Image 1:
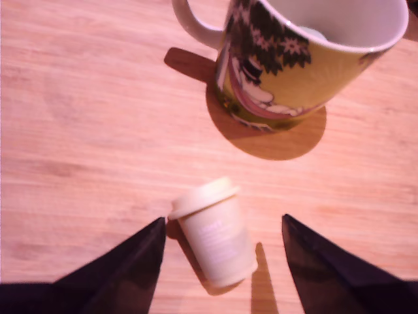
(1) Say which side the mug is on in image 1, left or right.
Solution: right
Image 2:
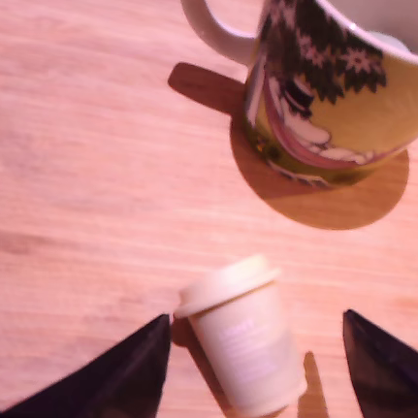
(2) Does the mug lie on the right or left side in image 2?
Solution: right
